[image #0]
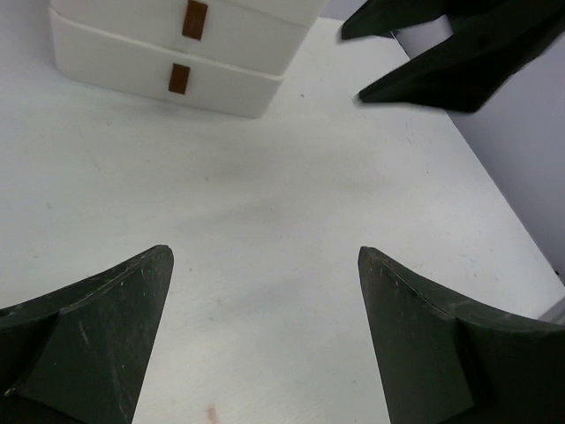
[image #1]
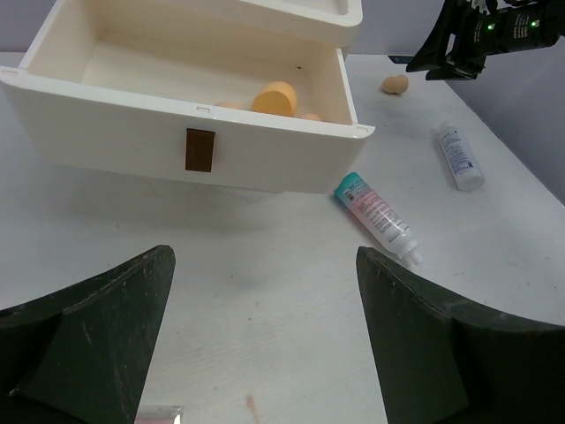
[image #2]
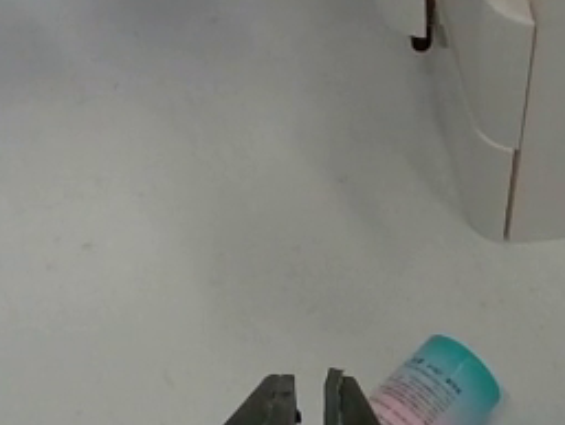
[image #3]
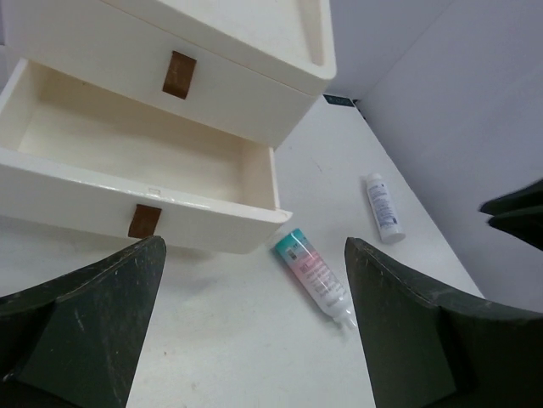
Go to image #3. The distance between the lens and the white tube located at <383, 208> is 25 in.
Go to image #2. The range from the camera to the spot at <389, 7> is 14 in.
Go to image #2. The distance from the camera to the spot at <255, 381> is 17 in.
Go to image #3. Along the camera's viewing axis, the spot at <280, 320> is 17 in out.
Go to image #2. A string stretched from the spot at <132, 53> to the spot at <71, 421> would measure 10 in.
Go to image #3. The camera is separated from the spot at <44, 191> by 10 in.
